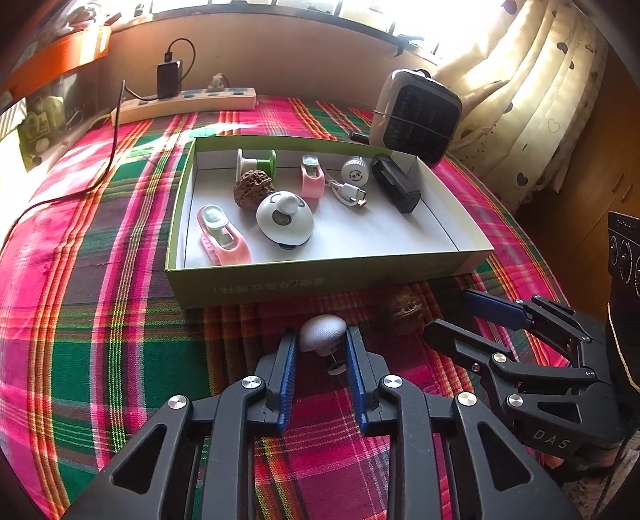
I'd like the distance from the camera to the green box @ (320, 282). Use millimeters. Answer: 134
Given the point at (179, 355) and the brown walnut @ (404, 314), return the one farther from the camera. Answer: brown walnut @ (404, 314)
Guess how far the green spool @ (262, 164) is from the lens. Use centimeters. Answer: 17.6
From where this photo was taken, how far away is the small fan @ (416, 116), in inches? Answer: 9.9
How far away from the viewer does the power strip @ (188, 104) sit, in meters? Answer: 0.278
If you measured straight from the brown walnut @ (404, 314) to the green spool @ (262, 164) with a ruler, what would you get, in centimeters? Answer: 14.9
